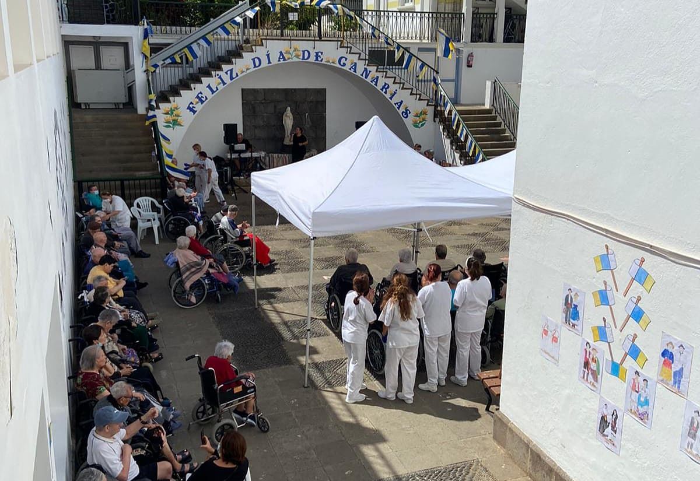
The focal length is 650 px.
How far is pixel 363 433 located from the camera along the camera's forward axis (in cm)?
683

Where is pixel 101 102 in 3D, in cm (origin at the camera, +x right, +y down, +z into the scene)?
(-798, -444, 2083)

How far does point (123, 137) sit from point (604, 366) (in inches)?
623

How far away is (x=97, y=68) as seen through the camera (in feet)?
70.9

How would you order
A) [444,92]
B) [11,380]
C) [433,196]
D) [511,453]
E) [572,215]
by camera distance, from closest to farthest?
1. [11,380]
2. [572,215]
3. [511,453]
4. [433,196]
5. [444,92]

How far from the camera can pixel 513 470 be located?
20.6 feet

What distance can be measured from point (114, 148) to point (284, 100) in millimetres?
5813

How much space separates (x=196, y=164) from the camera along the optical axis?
15992 mm

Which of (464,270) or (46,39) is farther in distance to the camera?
(464,270)

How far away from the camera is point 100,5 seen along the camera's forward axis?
18.0 meters

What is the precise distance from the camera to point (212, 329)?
9.43 m

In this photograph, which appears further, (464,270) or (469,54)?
(469,54)

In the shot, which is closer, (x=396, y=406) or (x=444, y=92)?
(x=396, y=406)

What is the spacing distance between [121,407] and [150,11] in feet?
59.9

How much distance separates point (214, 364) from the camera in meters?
6.65

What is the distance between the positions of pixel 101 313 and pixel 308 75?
1538 centimetres

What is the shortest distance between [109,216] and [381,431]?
7.57 metres

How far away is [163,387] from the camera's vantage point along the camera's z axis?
7.71 metres

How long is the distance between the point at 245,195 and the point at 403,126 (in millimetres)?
5769

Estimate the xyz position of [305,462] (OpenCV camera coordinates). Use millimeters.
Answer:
(-430, 2168, 6320)

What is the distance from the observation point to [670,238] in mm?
4418

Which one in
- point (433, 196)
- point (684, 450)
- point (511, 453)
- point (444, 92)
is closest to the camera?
point (684, 450)

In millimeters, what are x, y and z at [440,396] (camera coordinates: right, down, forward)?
(1066, 1838, 7617)
